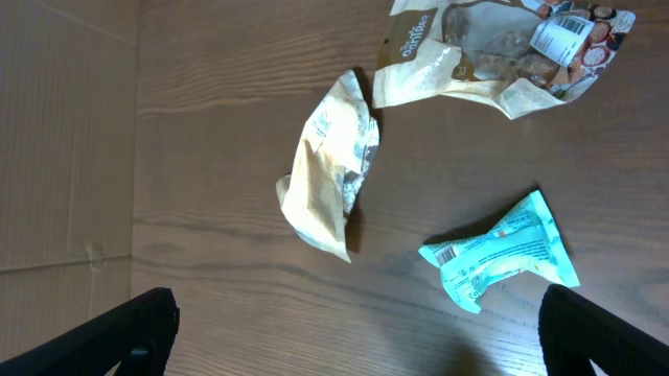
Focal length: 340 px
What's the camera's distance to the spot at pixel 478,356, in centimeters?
About 34.8 cm
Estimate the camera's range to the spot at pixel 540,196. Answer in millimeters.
About 313 mm
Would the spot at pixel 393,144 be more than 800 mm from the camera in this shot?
No
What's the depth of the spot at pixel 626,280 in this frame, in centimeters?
About 29.6 cm
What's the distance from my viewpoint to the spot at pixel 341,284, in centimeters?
About 42.1 cm
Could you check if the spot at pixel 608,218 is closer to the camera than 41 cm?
Yes
